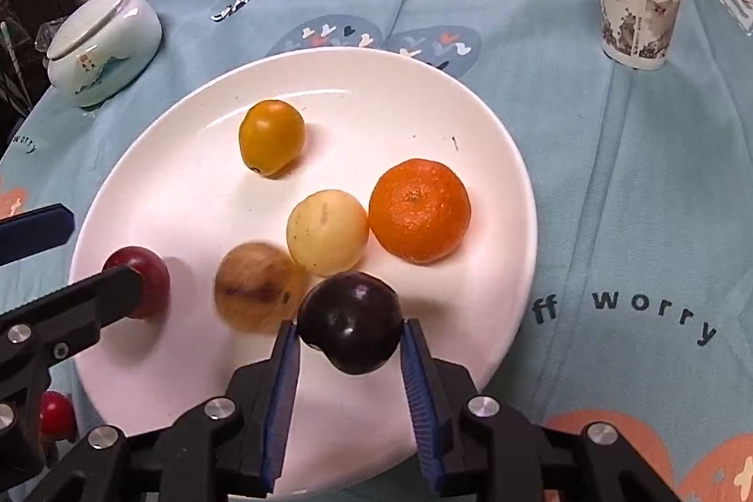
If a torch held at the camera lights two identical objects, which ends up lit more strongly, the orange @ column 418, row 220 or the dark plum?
The dark plum
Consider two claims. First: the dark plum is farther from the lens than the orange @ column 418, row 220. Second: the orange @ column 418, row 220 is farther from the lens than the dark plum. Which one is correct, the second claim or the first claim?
The second claim
